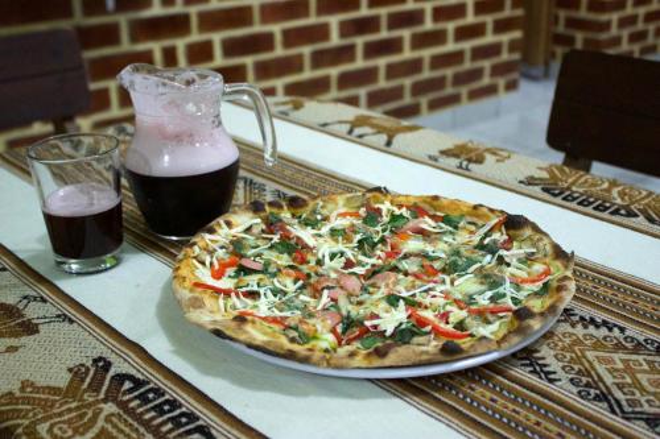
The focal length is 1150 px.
<question>which of the glass pitcher and the round serving plate near x=399, y=371 does the camera see from farther away</question>
<answer>glass pitcher</answer>
<question>Could you tell me how far apart the glass pitcher near x=185, y=145 and the glass of juice near x=79, y=199 really are, in centimeters? Leave out the unit.</question>
<answer>9.8</answer>
<question>Looking at this photo, what's the depth of the glass of juice near x=79, y=199, in centimeters? Leave out the unit.</question>
<answer>94.5</answer>
<question>Verify: the spot at x=585, y=330 has smaller depth from the camera than the spot at x=643, y=111. Answer yes or no.</question>
<answer>yes</answer>
